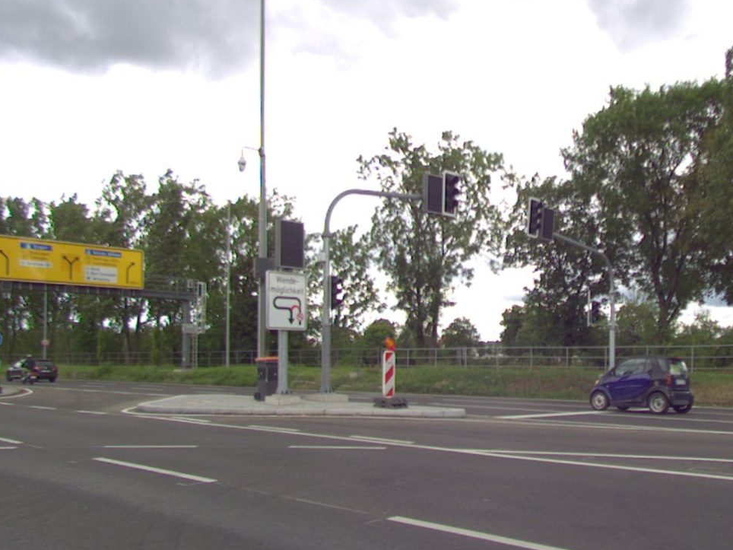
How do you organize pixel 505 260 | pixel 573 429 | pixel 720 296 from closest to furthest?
pixel 573 429
pixel 720 296
pixel 505 260

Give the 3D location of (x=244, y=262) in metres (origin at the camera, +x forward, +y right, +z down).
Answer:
(62.10, -9.33, -0.91)

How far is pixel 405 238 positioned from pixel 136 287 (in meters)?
18.3

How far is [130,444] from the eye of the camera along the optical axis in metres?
12.8

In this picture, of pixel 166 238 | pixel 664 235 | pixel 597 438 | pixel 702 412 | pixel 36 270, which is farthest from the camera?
pixel 166 238

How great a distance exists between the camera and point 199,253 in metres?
61.9

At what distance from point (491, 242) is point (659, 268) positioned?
12.7 meters

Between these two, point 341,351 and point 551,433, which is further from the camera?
point 341,351

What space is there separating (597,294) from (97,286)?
104ft

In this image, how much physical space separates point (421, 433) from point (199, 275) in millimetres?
49800

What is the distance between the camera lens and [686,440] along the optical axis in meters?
11.6

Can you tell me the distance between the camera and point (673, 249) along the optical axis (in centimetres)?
3571

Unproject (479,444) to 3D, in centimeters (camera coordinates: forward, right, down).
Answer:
(1107, 169, 245)

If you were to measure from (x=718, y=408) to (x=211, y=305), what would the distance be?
52.7 meters

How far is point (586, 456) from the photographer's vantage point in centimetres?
956

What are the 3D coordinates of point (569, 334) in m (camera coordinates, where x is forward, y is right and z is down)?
(37.83, 10.42, 2.91)

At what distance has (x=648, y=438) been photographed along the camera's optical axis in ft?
39.0

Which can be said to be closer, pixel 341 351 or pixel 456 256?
pixel 456 256

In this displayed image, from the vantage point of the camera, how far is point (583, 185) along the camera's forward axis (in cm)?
3432

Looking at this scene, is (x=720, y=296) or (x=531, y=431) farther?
(x=720, y=296)

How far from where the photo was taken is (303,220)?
195 ft

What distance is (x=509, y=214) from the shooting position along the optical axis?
46673 millimetres

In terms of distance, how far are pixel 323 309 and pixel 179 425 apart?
553cm
